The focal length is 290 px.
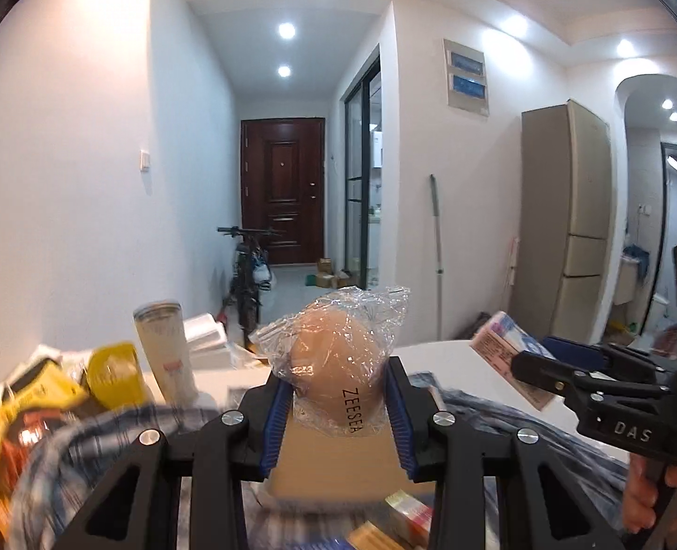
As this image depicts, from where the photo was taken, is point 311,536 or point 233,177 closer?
point 311,536

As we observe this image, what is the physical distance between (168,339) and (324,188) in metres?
3.931

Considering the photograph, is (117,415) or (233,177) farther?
(233,177)

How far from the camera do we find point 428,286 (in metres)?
1.674

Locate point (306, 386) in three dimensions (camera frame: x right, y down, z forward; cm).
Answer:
(-1.1, 4.0, 9.7)

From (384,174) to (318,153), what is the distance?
100.16 inches

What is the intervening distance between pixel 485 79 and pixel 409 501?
6.931 ft

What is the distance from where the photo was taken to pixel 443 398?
1.351 ft

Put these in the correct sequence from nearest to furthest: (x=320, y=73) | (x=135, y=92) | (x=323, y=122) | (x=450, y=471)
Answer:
(x=450, y=471) < (x=135, y=92) < (x=320, y=73) < (x=323, y=122)

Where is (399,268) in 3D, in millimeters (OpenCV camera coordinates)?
(344, -40, 1613)

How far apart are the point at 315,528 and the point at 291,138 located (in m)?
4.249

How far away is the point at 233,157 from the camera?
3.219m

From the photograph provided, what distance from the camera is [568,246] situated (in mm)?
1284

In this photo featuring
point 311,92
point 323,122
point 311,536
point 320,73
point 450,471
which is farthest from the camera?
point 323,122

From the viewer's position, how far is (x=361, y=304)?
12.2cm

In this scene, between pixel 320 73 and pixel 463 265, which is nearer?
pixel 463 265

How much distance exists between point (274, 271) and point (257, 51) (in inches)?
111.93

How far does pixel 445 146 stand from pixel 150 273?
1702mm

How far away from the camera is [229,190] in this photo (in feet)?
10.134

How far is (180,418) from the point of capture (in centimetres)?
31.2

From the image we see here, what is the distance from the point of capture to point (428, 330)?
1754 millimetres

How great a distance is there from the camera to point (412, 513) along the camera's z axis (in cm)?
18.9

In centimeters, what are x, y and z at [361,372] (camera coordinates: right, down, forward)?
(0.8, 3.6, 10.0)
